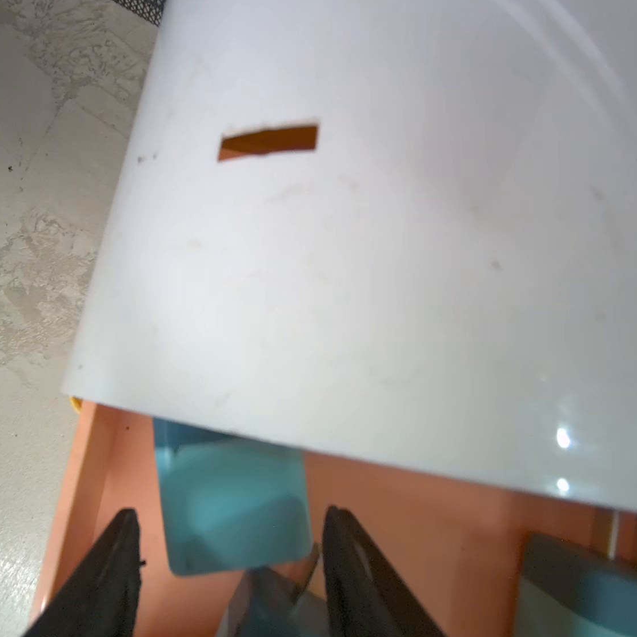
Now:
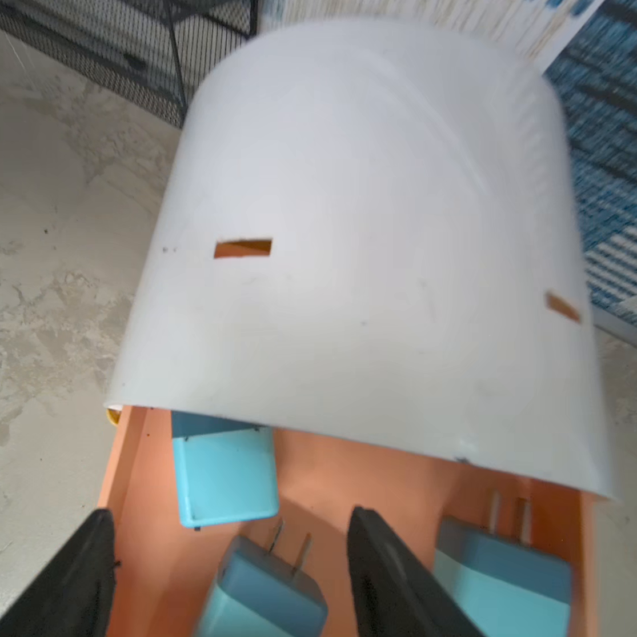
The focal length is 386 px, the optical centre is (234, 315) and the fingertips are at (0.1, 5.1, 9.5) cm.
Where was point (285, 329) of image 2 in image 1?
[346, 274]
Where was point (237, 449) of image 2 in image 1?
[251, 463]
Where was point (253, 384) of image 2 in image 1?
[296, 374]
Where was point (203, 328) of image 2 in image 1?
[202, 275]
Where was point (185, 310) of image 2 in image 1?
[176, 247]
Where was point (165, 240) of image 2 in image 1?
[142, 146]
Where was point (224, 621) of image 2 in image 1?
out of view
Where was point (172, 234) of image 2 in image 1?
[152, 134]
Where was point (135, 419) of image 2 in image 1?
[103, 415]
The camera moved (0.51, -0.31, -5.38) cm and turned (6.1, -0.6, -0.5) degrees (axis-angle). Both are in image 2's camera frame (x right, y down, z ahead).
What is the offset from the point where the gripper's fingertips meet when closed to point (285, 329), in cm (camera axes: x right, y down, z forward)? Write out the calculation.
In image 1: (346, 274)
Lens distortion: small
Without the rotation = (346, 274) rotated by (-6.1, 0.6, 0.5) degrees = (350, 316)
Parallax in x = 350 - 285 = 65 px
Pixels from centre = 350 - 234 = 116 px
Depth = (focal length * move right - pixels from centre * move ahead) / parallax = (386 * 0.51 - 116 * (-5.38)) / 65 = (196.86 - (-624.08)) / 65 = 820.94 / 65 = 12.6 cm
Right of the camera = (x - centre x) * depth / focal length = (285 - 234) * 12.6 / 386 = 1.7 cm
Down from the camera = (y - centre y) * depth / focal length = (329 - 315) * 12.6 / 386 = 0.5 cm
From the fingertips = (right, down, depth) - fingertips = (1.7, 0.5, 12.6) - (0.1, 5.1, 9.5) = (1.6, -4.6, 3.1) cm
If I closed now, would that point be between the fingertips? no
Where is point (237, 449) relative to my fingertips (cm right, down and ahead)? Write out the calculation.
In image 1: (251, 463)
Lens distortion: small
Without the rotation = (251, 463) rotated by (-6.1, 0.6, 0.5) degrees = (254, 513)
Parallax in y = 513 - 449 = 64 px
Pixels from centre = 513 - 315 = 198 px
Depth = (focal length * move down - pixels from centre * move ahead) / parallax = (386 * (-0.31) - 198 * (-5.38)) / 64 = (-119.66 - (-1065.24)) / 64 = 945.58 / 64 = 14.8 cm
Right of the camera ≈ 0.1 cm
Down from the camera ≈ 4.8 cm
From the fingertips = (right, down, depth) - fingertips = (0.1, 4.8, 14.8) - (0.1, 5.1, 9.5) = (0.0, -0.3, 5.3) cm
If I closed now, would that point be between the fingertips? no
